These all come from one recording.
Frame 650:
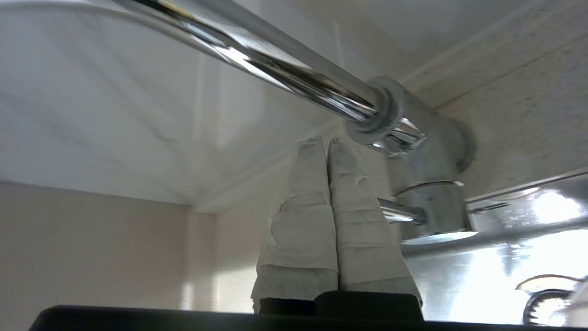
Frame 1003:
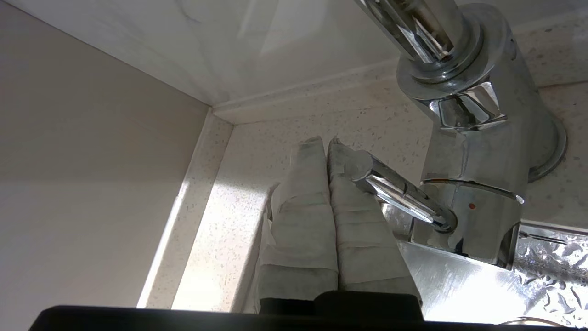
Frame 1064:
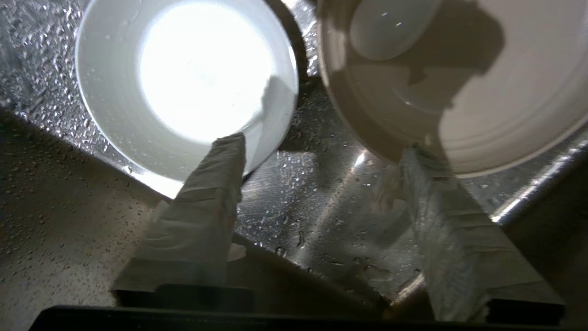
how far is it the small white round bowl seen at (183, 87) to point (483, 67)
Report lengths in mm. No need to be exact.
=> Going straight from the small white round bowl seen at (183, 87) to point (483, 67) covers 213 mm.
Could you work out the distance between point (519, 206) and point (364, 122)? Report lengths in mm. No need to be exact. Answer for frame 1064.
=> The Euclidean distance from point (519, 206) to point (364, 122) measures 163 mm.
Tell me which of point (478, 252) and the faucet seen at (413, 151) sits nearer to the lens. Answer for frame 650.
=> Between point (478, 252) and the faucet seen at (413, 151), the one that comes first in depth is the faucet seen at (413, 151).
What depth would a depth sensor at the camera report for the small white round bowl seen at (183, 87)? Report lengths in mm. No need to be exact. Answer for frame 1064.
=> The distance between the lens and the small white round bowl seen at (183, 87) is 208 mm.
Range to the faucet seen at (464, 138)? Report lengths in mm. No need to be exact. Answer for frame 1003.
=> The camera is separated from the faucet seen at (464, 138) by 144 mm.
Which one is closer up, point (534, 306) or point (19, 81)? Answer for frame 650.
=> Between point (19, 81) and point (534, 306), the nearer to the camera turns out to be point (19, 81).
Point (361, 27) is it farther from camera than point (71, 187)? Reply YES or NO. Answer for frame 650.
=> NO
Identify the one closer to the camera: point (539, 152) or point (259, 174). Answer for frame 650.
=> When point (539, 152) and point (259, 174) are compared by distance to the camera, the closer is point (539, 152).
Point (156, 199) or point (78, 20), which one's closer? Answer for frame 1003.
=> Of point (78, 20) and point (156, 199), nearest the camera position is point (78, 20).
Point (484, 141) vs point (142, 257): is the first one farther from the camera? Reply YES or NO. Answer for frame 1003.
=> NO
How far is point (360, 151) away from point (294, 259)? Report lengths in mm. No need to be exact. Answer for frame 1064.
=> The real-world distance between point (360, 151) and point (294, 259) is approximately 111 mm.
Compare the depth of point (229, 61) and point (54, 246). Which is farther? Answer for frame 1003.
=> Of the pair point (229, 61) and point (54, 246), the one farther out is point (54, 246).
